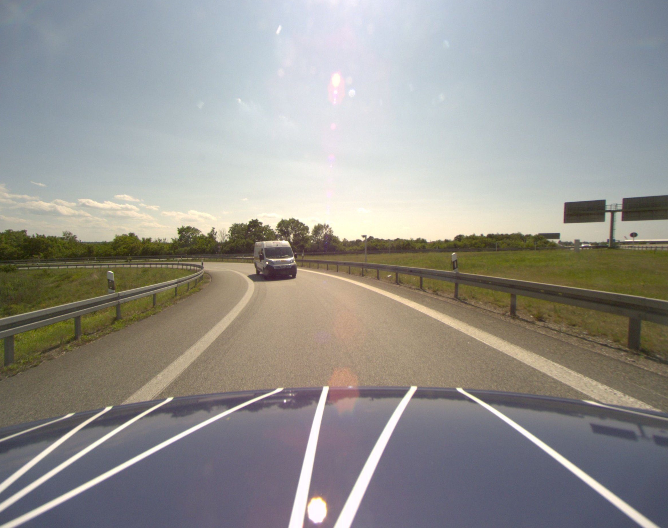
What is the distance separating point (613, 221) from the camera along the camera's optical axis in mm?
49991

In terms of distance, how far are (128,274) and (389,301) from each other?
1644 inches

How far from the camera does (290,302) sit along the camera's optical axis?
29.7 feet

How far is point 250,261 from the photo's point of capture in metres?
42.5

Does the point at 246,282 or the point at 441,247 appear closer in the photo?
the point at 246,282

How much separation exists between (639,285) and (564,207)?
5883 centimetres

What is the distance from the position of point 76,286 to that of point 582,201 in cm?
8846

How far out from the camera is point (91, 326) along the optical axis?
7227mm

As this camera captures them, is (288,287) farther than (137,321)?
Yes

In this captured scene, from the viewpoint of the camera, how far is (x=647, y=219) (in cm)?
4846

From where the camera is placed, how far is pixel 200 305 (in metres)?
9.15

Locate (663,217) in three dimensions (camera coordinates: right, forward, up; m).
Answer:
(57.84, 47.33, 8.12)

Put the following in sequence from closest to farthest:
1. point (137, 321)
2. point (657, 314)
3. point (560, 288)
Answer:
1. point (657, 314)
2. point (137, 321)
3. point (560, 288)

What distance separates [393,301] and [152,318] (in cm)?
726

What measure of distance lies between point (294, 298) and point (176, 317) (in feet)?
12.8

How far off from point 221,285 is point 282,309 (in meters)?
8.92

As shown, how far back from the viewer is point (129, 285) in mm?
28813

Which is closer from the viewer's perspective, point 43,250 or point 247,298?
point 247,298

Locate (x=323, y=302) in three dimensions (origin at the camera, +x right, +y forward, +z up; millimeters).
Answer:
(-386, 8603, -1272)

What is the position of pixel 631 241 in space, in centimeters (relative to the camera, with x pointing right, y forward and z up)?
(4435, 4013, 346)

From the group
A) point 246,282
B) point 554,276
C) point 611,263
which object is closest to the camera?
point 554,276

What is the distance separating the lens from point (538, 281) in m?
11.3

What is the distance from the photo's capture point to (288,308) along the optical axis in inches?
313
